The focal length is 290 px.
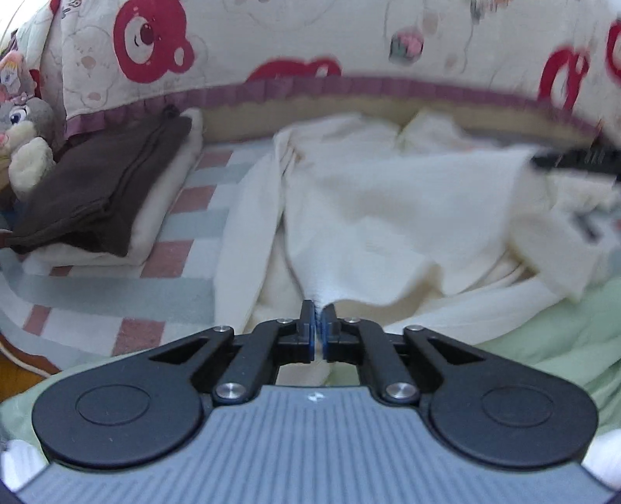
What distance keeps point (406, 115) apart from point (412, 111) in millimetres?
16

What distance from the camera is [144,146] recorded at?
0.37 m

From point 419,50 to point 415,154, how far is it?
0.739 feet

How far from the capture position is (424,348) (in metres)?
0.08

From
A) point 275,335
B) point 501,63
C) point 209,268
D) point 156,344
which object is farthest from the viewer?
point 501,63

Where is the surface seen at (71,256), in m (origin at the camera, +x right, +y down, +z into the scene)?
(-0.346, 0.027, 0.300)

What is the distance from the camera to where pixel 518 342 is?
0.718 ft

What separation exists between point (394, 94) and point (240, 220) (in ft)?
1.32

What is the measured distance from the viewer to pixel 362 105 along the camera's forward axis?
0.54 metres

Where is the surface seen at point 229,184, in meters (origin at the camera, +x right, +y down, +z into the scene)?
(-0.144, -0.090, 0.467)

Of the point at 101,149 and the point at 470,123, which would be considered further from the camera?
the point at 470,123

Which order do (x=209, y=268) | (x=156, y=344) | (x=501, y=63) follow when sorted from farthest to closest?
(x=501, y=63) > (x=209, y=268) > (x=156, y=344)

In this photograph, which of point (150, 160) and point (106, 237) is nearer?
point (106, 237)

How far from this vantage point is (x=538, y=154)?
22.2 cm

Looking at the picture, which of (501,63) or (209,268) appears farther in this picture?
(501,63)

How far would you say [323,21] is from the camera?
0.42 m

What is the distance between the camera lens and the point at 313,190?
0.39 meters

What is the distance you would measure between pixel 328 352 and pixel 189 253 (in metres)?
0.31

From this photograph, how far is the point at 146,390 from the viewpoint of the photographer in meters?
0.05

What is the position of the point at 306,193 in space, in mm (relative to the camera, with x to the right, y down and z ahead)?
(-12, -61, 394)

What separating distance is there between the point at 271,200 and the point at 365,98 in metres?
0.32

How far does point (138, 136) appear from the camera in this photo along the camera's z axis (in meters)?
0.40

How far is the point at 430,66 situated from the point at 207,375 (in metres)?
0.61
